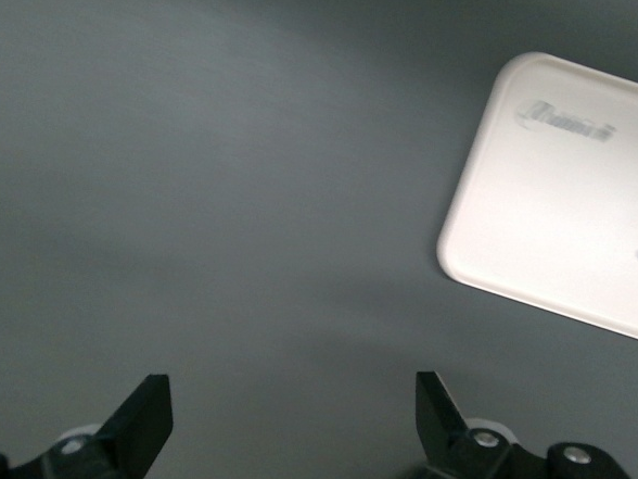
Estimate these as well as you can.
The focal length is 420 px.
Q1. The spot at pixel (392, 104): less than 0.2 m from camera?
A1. no

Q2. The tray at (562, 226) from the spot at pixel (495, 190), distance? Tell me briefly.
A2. The estimated distance from the spot at pixel (495, 190) to the tray at (562, 226) is 0.076 m.

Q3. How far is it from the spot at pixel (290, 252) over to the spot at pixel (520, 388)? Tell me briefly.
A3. Going straight from the spot at pixel (290, 252) to the spot at pixel (520, 388) covers 0.280 m.

